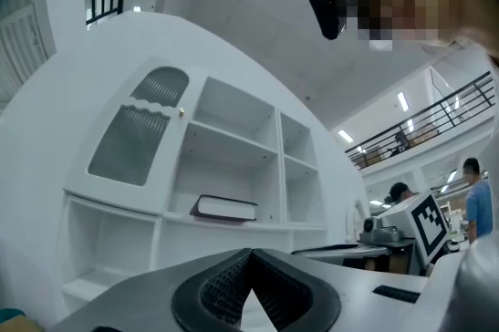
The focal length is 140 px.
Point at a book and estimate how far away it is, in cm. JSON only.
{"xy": [223, 210], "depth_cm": 33.7}
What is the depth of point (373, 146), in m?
3.069
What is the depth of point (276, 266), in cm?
7.8
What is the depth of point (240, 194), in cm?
71.8
